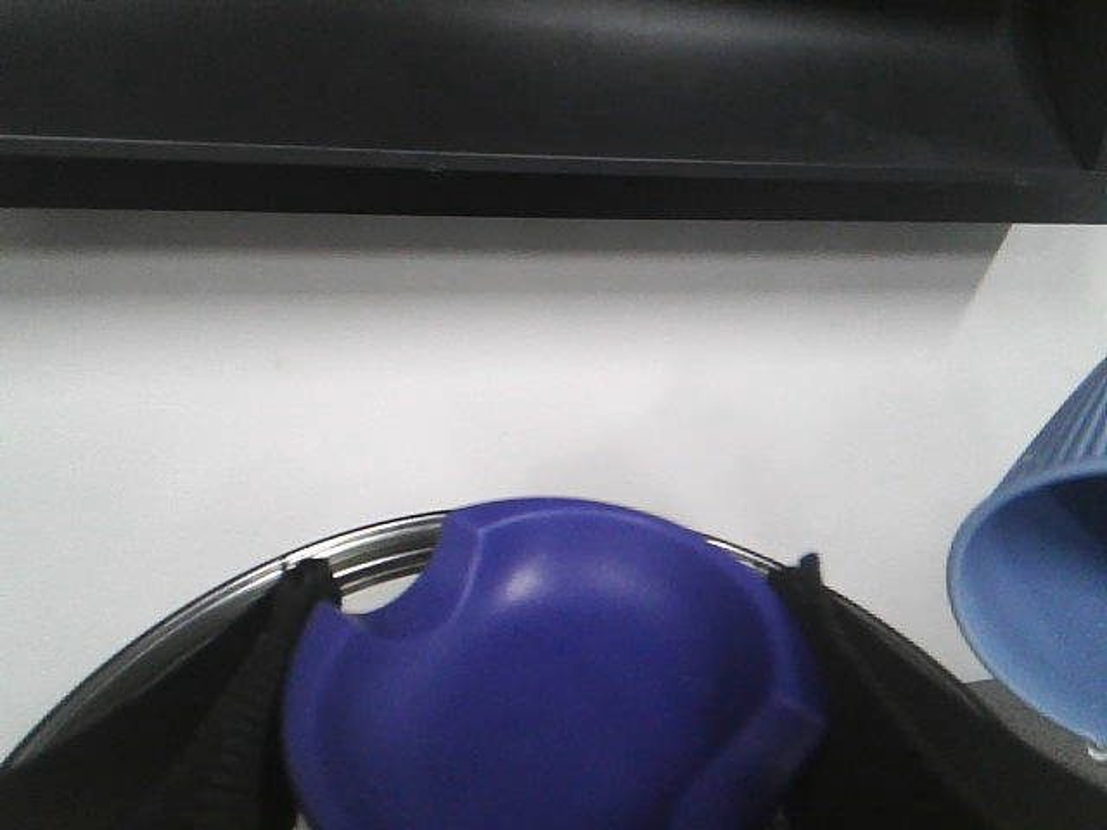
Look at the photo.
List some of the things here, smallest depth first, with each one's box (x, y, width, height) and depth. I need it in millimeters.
light blue cup: [948, 360, 159, 387]; 210 mm
black shelf: [0, 0, 1107, 223]; 357 mm

